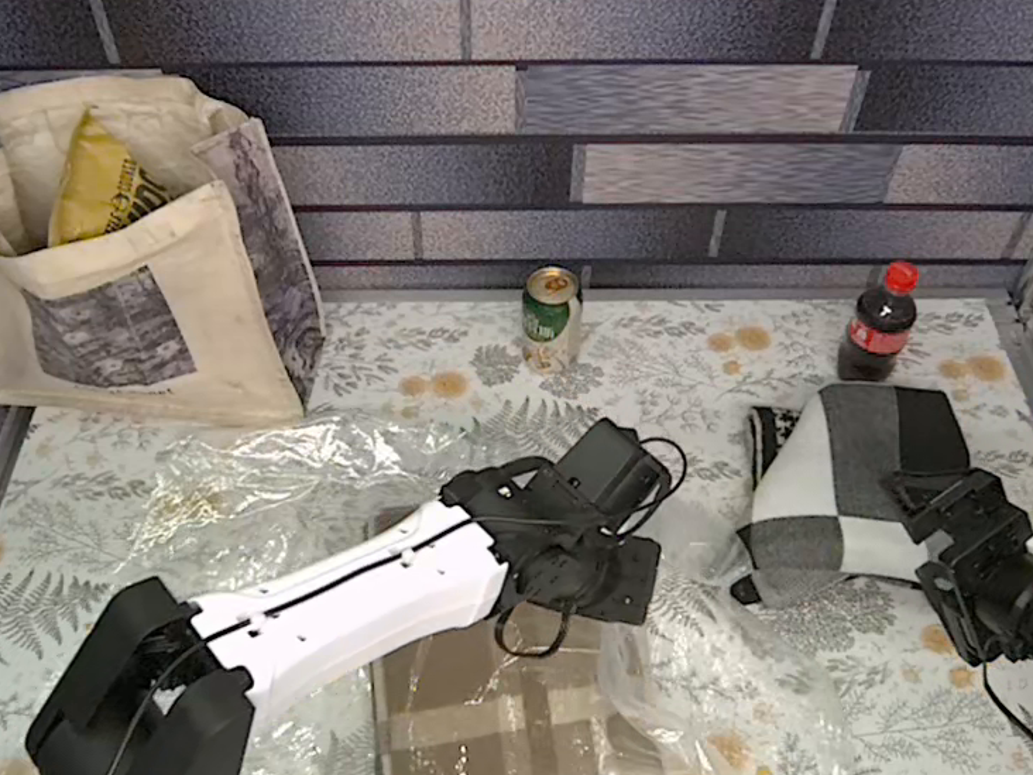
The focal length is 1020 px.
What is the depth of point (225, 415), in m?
1.110
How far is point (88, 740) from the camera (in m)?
0.490
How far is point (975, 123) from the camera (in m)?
1.102
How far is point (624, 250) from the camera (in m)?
1.239
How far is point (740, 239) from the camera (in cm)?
122.3
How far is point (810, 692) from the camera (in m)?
0.919
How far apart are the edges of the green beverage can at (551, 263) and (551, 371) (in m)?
0.120
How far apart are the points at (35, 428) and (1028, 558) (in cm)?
96.7
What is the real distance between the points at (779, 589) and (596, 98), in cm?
53.2
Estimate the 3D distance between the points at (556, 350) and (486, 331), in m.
0.117
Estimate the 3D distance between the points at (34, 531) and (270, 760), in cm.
35.4
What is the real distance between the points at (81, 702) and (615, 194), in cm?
84.4
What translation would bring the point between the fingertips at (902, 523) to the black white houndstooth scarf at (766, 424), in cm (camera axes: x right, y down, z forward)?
-2.9, -6.5, 27.8
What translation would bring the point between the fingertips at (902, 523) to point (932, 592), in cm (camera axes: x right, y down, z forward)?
2.1, 5.2, -0.3
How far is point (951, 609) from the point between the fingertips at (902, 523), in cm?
9.0
